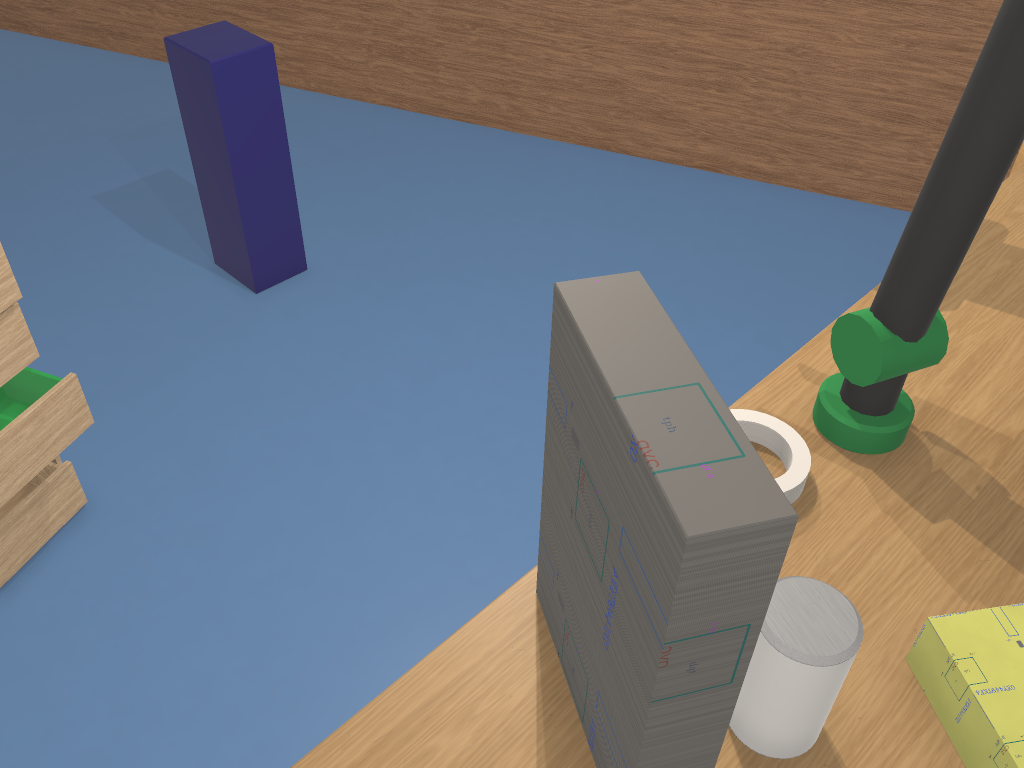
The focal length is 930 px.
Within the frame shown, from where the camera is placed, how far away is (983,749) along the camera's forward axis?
1.997ft

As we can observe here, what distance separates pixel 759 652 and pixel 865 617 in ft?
0.610

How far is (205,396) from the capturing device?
222.7 centimetres

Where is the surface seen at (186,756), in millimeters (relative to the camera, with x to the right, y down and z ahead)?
(-544, 623, 1552)

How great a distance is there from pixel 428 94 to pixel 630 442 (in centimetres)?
311.7

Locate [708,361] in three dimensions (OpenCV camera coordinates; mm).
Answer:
(500, -57, 2361)

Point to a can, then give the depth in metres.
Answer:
(796, 667), 0.560 metres

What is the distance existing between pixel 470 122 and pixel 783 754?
9.845 ft

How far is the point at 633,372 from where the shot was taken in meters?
0.477

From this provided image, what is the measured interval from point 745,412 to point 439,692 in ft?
1.262

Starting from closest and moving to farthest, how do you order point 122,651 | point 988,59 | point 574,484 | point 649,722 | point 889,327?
1. point 649,722
2. point 574,484
3. point 988,59
4. point 889,327
5. point 122,651

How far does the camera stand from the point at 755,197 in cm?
299.3

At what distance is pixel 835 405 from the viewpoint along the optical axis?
0.854 m

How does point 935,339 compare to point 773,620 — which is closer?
point 773,620

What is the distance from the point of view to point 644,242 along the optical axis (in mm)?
2778

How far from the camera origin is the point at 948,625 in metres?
0.652

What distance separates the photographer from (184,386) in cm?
225.3
